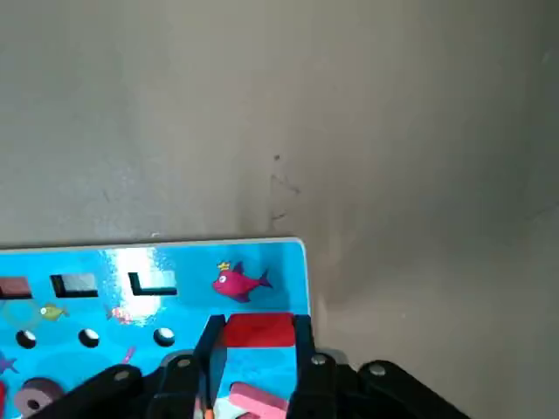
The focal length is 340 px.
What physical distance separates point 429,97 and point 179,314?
163 millimetres

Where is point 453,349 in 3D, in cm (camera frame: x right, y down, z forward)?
(9.0, 7.2, 17.5)

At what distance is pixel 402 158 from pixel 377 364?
9.0 cm

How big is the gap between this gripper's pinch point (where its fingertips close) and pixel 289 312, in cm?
2.4

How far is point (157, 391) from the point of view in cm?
9.4

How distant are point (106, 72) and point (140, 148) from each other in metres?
0.04

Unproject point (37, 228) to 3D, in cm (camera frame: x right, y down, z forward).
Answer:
(-13.0, 0.9, 18.0)

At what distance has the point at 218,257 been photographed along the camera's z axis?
0.17 m

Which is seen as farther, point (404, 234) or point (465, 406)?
point (465, 406)

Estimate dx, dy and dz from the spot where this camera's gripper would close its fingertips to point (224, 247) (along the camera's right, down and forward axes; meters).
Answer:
(-0.020, -0.036, 0.014)

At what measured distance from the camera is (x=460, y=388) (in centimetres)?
18.0

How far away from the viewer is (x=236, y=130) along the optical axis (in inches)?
6.15

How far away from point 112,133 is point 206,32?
65 mm

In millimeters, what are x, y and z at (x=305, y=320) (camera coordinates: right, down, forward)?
(10, 45, 139)

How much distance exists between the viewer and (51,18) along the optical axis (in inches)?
5.91

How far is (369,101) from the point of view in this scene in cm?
14.8

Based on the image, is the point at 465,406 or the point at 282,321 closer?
the point at 282,321

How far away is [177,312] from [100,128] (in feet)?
0.33

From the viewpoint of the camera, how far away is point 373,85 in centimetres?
14.6

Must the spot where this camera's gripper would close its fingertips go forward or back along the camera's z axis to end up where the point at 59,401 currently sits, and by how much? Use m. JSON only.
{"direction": "back", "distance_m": 0.064}

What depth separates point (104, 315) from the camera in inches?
7.34

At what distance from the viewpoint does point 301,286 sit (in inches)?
6.75

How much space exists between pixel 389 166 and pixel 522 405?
149mm

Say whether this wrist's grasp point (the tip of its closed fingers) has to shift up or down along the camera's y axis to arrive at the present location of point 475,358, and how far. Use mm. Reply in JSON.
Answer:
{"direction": "down", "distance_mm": 22}

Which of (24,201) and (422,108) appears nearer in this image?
(422,108)
